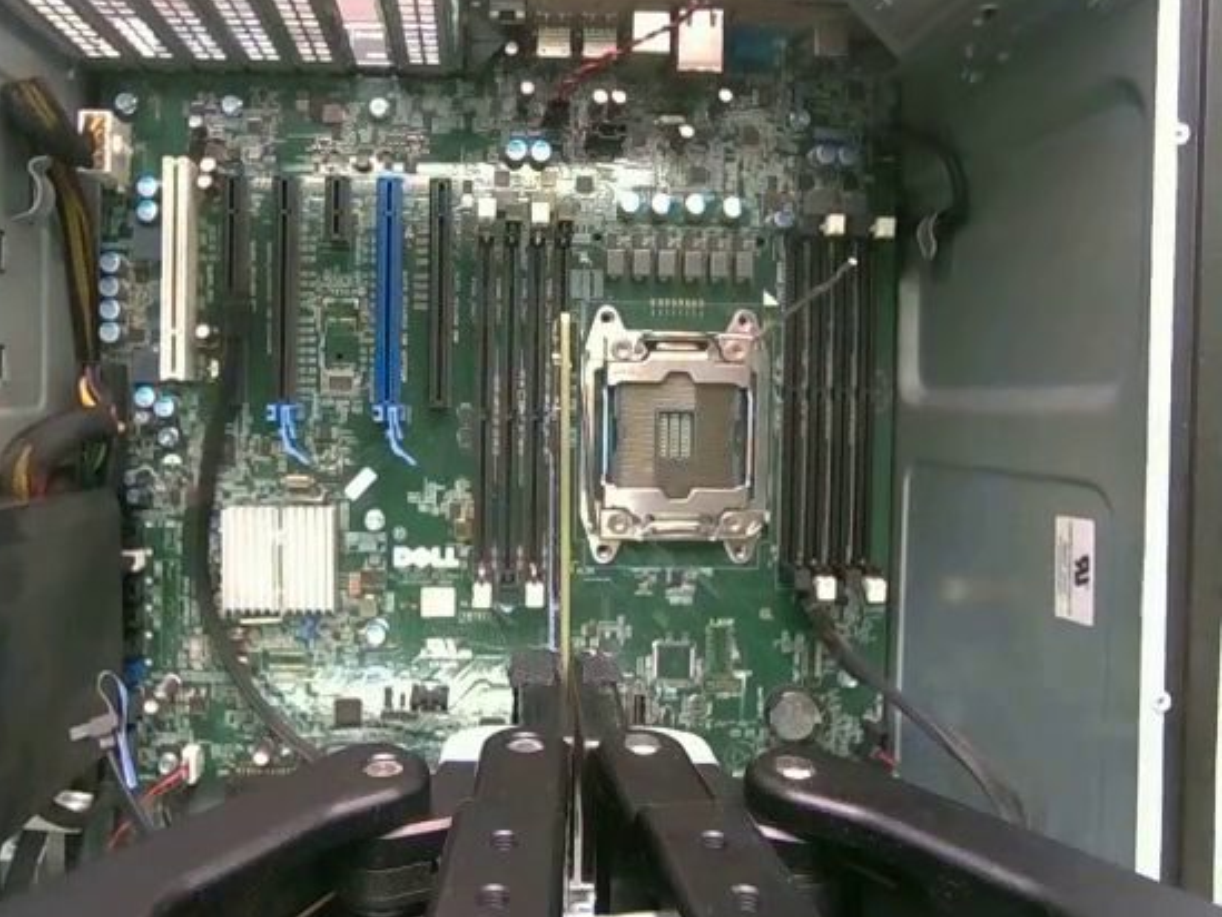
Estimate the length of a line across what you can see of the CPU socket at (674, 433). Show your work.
Real span ~ 8.5 cm
Opposite edges: (674, 330), (674, 539)
Apparent span = 539 - 330 = 209 px
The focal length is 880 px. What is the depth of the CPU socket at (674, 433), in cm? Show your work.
Depth = focal length * real span / apparent span = 880 * 8.5 / 209 = 35.8 cm
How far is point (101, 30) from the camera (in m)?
0.312
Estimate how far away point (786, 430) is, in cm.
35.8
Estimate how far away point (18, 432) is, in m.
0.286
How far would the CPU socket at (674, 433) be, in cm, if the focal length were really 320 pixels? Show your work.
Depth = focal length * real span / apparent span = 320 * 8.5 / 209 = 13.0 cm
